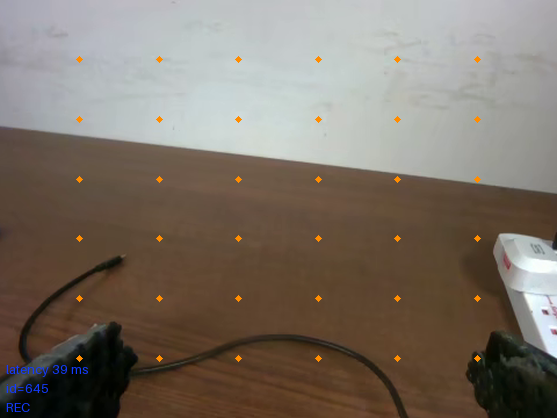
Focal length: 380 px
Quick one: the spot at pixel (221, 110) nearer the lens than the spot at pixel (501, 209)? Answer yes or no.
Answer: no
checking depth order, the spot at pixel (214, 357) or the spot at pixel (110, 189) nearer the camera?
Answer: the spot at pixel (214, 357)
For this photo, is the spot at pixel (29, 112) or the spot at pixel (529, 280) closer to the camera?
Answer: the spot at pixel (529, 280)
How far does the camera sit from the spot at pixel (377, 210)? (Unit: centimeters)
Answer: 49.6 cm
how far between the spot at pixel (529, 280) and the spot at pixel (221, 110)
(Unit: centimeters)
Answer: 50.1 cm
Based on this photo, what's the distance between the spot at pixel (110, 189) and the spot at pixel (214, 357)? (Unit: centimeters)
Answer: 33.7 cm
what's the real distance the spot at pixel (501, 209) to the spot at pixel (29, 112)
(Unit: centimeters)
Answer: 83.1 cm
